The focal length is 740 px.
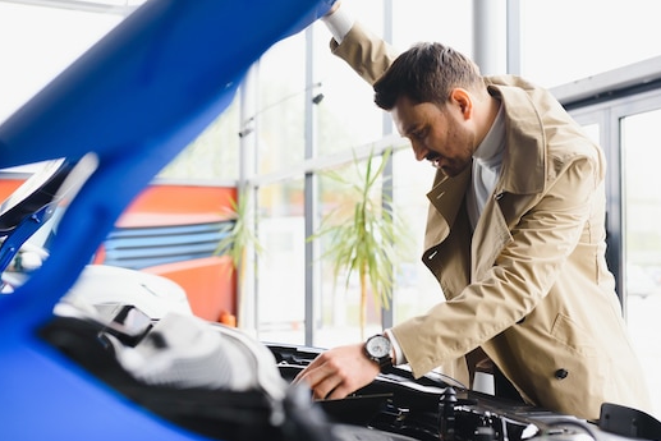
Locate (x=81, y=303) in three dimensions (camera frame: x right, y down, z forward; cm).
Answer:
(-31, 10, 91)

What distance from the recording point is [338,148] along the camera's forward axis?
6711 millimetres

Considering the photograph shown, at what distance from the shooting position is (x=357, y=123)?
634 centimetres

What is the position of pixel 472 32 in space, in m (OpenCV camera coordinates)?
(0.83, -1.09, 4.30)

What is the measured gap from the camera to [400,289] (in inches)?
220

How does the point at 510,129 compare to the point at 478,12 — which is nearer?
the point at 510,129

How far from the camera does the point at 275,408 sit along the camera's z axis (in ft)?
2.31

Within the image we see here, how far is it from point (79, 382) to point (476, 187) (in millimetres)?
1432

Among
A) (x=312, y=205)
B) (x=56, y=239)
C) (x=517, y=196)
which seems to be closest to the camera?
(x=56, y=239)

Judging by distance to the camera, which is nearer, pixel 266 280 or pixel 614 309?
pixel 614 309

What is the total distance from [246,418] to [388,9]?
17.7 feet

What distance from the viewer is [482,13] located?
4.25m

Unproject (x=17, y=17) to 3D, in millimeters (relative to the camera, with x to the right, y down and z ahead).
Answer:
(-3717, -2411, 8867)

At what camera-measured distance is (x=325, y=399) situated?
1.24m

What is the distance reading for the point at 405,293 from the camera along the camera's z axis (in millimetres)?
5582

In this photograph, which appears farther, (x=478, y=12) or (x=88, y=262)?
(x=478, y=12)

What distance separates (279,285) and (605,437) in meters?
7.17

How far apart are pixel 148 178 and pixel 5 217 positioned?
40 cm

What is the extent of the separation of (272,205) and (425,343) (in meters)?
7.07

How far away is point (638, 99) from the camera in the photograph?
3480 millimetres

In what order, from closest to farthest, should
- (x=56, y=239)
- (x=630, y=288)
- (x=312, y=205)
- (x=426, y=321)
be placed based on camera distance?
(x=56, y=239) → (x=426, y=321) → (x=630, y=288) → (x=312, y=205)

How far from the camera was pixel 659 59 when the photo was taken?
3249mm

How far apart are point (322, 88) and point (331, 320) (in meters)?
2.20
